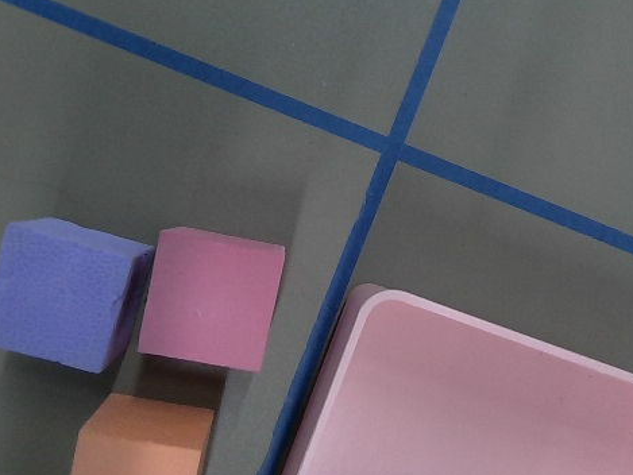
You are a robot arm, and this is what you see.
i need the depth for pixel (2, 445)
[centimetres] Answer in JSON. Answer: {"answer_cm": 35.4}
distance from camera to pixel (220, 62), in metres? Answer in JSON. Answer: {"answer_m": 0.347}
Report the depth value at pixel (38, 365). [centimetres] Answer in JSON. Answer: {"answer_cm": 35.3}
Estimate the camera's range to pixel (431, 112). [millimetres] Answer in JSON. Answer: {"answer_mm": 356}
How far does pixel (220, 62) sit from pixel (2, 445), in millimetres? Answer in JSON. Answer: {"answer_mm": 248}
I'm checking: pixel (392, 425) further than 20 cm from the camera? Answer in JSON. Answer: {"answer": true}
